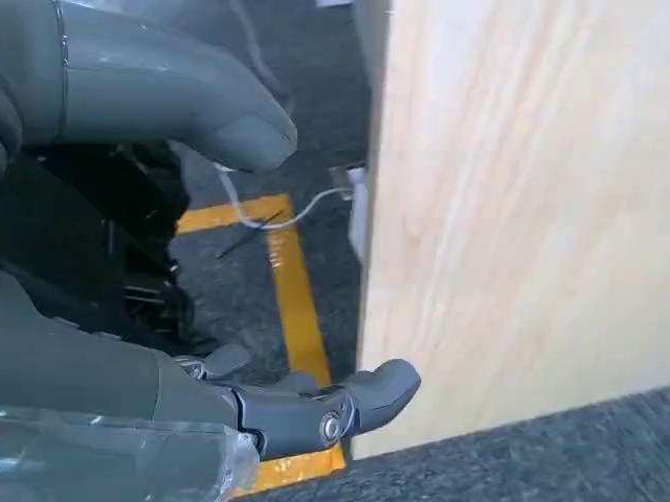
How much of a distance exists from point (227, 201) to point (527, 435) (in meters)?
0.768

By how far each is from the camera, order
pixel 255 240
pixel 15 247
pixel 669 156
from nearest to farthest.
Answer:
pixel 15 247, pixel 669 156, pixel 255 240

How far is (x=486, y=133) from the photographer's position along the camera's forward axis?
250 mm

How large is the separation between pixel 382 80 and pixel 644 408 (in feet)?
2.600

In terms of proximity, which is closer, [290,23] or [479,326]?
[479,326]

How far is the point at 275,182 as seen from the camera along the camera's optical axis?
111.4cm

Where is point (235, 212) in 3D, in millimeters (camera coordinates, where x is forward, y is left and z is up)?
(1043, 234, 89)

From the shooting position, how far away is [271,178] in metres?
1.124

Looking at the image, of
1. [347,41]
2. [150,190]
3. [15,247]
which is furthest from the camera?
[347,41]

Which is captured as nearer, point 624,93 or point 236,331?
point 624,93

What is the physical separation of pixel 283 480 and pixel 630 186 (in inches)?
23.80

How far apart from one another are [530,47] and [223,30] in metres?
1.605

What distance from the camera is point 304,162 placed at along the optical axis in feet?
3.833

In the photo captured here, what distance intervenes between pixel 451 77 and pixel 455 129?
0.031 metres

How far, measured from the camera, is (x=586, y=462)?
2.305 ft

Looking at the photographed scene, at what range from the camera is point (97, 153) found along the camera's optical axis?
0.375 meters

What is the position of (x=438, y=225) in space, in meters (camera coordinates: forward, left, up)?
(0.301, -0.066, 0.017)

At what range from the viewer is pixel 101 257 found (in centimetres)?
30.0

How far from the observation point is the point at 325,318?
880 mm

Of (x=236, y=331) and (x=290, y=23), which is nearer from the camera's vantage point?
(x=236, y=331)

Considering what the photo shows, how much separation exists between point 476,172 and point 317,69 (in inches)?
51.76

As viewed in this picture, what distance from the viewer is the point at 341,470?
693mm

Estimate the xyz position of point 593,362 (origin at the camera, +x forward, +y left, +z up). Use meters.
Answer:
(0.591, -0.322, -0.140)
